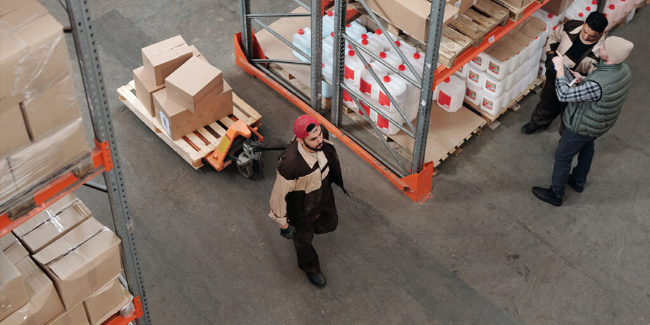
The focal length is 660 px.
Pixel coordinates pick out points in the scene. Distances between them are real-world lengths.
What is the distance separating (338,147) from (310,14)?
1.56 metres

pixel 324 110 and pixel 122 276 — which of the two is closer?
pixel 122 276

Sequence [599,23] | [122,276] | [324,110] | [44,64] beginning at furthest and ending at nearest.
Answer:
[324,110]
[599,23]
[122,276]
[44,64]

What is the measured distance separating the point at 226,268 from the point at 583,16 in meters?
5.31

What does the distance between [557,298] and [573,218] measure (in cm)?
103

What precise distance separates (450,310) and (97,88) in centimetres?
401

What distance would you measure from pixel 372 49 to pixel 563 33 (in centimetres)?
197

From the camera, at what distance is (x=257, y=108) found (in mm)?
7980

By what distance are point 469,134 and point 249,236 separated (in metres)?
2.74

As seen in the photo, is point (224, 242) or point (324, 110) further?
point (324, 110)

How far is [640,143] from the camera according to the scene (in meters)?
7.60

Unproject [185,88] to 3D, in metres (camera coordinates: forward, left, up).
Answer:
(6.75, 1.44, 0.76)

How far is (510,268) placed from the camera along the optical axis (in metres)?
6.48

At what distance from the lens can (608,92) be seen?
593 cm

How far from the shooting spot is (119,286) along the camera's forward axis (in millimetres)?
4289

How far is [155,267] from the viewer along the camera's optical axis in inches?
253

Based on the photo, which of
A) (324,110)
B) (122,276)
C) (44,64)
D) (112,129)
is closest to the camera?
(44,64)

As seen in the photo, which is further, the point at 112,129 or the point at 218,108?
the point at 218,108

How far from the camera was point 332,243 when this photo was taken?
21.8 feet

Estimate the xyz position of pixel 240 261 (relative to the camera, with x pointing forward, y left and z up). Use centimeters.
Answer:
(649, 83, -97)

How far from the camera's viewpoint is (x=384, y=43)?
6957 millimetres

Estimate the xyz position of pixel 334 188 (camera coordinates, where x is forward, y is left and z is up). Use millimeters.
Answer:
(7137, -100, -279)

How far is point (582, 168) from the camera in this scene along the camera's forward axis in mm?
6941
